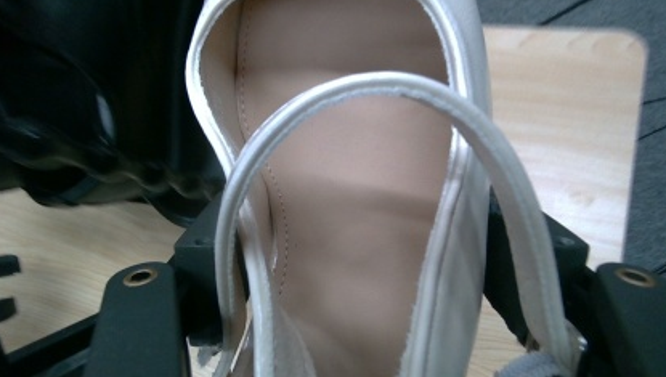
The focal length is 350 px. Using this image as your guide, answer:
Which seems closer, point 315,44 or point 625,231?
point 315,44

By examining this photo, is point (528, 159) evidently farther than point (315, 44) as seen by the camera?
Yes

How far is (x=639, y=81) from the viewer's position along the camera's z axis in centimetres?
30.4

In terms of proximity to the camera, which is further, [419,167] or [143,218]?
[143,218]

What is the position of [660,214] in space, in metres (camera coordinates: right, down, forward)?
(0.786, 0.062, 0.828)

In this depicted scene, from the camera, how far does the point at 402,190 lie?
9.4cm

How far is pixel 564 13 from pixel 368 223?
1191 mm

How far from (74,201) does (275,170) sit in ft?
0.975

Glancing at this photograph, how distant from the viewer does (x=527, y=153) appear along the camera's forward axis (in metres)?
0.317

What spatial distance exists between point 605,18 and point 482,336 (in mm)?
1062

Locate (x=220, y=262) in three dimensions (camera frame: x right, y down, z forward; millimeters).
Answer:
(-22, 15, 69)

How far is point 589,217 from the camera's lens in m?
0.295

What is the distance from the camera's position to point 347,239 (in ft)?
0.322

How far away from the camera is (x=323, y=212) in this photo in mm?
100

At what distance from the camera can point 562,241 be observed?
2.68 inches

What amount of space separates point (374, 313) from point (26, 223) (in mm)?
565

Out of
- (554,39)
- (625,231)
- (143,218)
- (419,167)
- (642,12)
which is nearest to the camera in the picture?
(419,167)

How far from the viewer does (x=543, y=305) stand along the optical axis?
0.063 meters

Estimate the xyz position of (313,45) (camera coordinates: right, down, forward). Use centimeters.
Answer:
(-0.5, -4.0, 9.8)

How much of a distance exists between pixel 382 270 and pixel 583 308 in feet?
0.149

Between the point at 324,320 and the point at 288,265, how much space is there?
19mm

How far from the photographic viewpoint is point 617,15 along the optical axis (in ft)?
3.057

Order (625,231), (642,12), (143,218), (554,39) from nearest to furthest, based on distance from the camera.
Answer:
(625,231) → (554,39) → (143,218) → (642,12)
